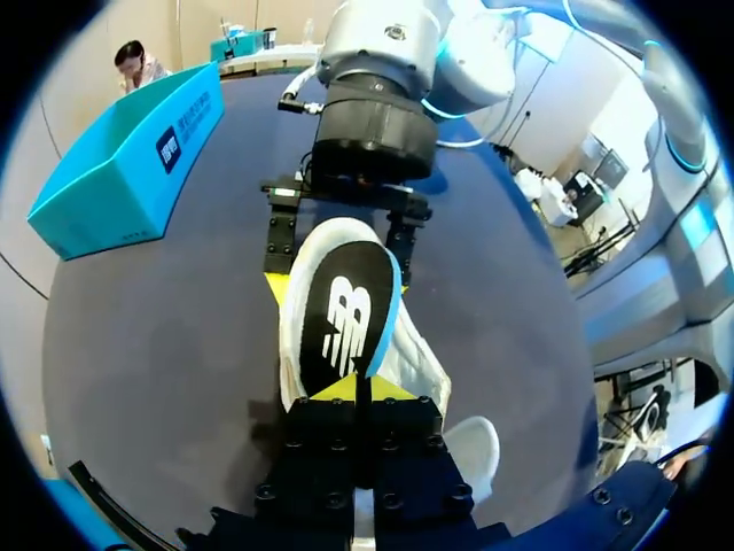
Of the surface at (x=185, y=335) and the insole near (x=345, y=323), which lies nearer to the camera? -> the insole near (x=345, y=323)
What's the depth of the surface at (x=248, y=136) in this frame in mm? -> 346 mm
what is distance of the surface at (x=468, y=136) to the camera
Give it in mm. -> 483 mm
Find the real distance, not the image one, between the surface at (x=467, y=220) and the insole near (x=345, y=323). Give it in mm. -> 293 mm
